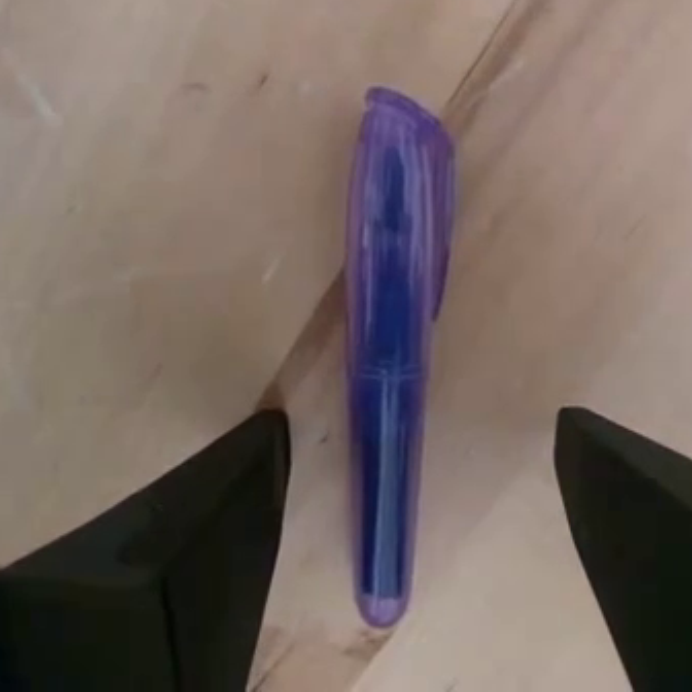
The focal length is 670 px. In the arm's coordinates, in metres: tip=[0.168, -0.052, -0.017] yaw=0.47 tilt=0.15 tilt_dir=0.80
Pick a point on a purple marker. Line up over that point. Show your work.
Purple marker: at (396, 342)
Where the gripper would land: (427, 443)
Error right in the image ≈ -0.007 m
Error up in the image ≈ 0.022 m
Image right, in the arm's axes = (cos(yaw), sin(yaw)) = (cos(0.47), sin(0.47)) = (0.892, 0.453)
Image up, in the arm's axes = (-sin(yaw), cos(yaw)) = (-0.453, 0.892)
Move = error right · image right + error up · image up = -0.007 · (0.892, 0.453) + 0.022 · (-0.453, 0.892) = (-0.016, 0.016) m
Goal = tip + move = (0.168, -0.052) + (-0.016, 0.016) = (0.152, -0.036) m
Length of the move = √((-0.016)² + 0.016²) = 0.023 m
Already lined up (within 0.02 m)? 0.023 ≥ 0.02, so no
